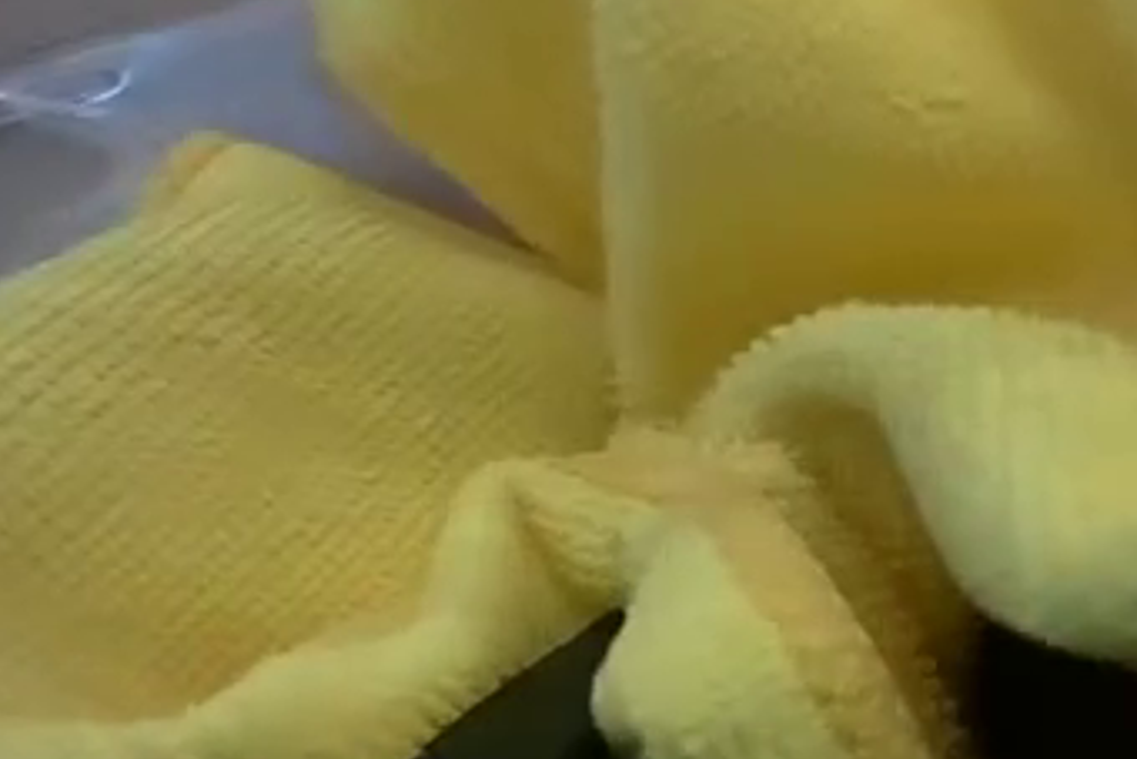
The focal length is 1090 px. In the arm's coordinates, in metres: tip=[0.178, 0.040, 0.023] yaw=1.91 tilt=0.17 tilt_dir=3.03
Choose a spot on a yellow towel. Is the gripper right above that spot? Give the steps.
Yellow towel: pixel (757, 446)
Going straight down, the gripper lands at: (830, 673)
Error right in the image ~ -0.008 m
Error up in the image ~ 0.025 m
Image right, in the arm's axes = (cos(yaw), sin(yaw)) = (cos(1.91), sin(1.91)) = (-0.333, 0.943)
Image up, in the arm's axes = (-sin(yaw), cos(yaw)) = (-0.943, -0.333)
Move = error right * image right + error up * image up = -0.008 * (-0.333, 0.943) + 0.025 * (-0.943, -0.333) = (-0.021, -0.016) m
Target = tip + move = (0.178, 0.040) + (-0.021, -0.016) = (0.157, 0.024) m
Distance to move = sqrt((-0.021)**2 + (-0.016)**2) = 0.026 m
Lined up (within 0.02 m)? 0.026 >= 0.02, so no
